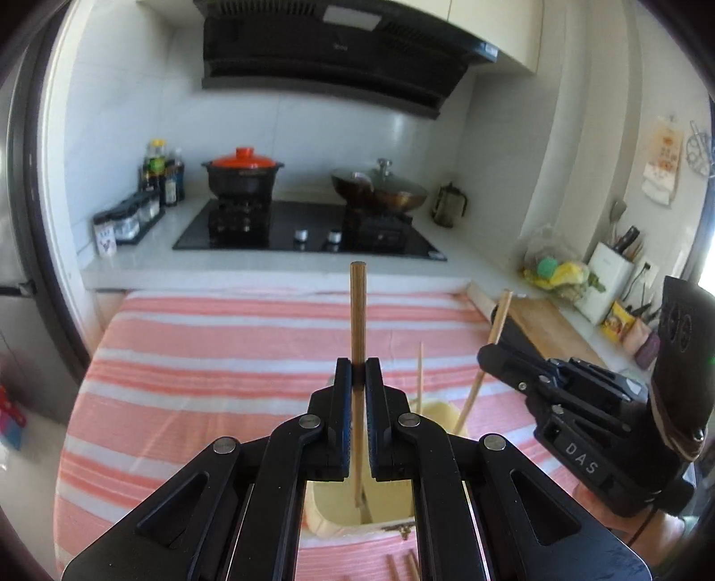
Which is further into the scene, point (x=465, y=158) or the pink-and-white striped cloth near (x=201, y=358)? Answer in a sentence. The farther one is point (x=465, y=158).
From this vantage point, how far off is the red-lidded pot near (x=244, y=172)? Measure in m. Tell me briefly. 0.633 m or so.
Measure how far point (x=303, y=432) and the red-lidded pot near (x=244, y=172) are from each other. Measure in m. Tell me briefly. roughly 0.725 m
does the camera sit more than 0.28 m from the wok near (x=384, y=190) yes
Give the depth of point (x=456, y=188) relative to the camera. Measure in m. Tell me briefly. Roughly 1.064 m from the viewpoint.
